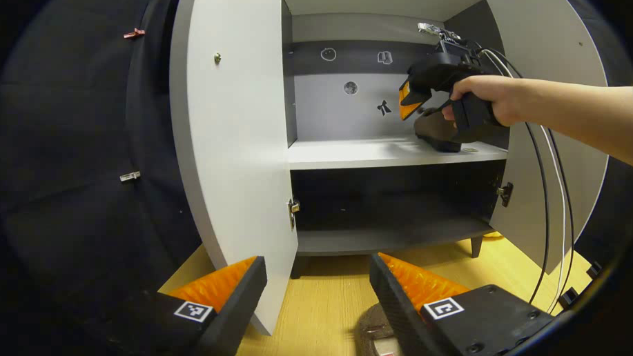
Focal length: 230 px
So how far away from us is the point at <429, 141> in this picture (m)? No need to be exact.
approx. 0.43 m
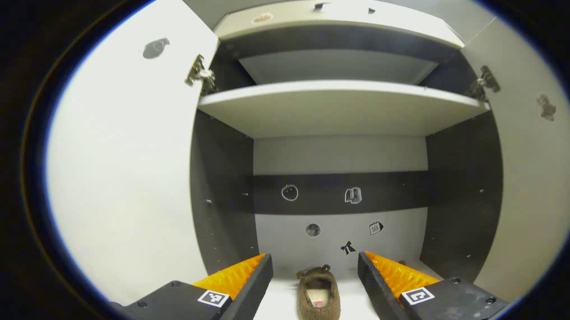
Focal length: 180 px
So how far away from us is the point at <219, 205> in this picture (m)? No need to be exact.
approx. 0.31 m
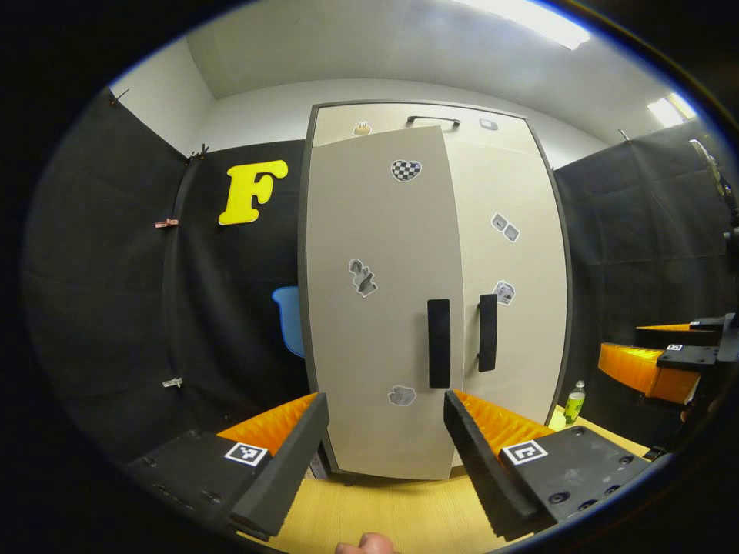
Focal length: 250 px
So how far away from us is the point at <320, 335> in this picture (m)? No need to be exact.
approx. 0.41 m
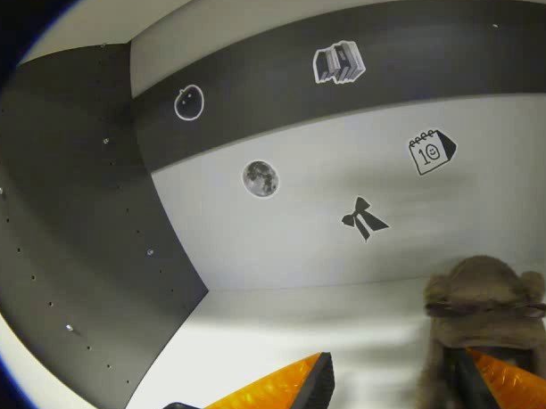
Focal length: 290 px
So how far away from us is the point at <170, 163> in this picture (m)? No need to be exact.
approx. 0.35 m
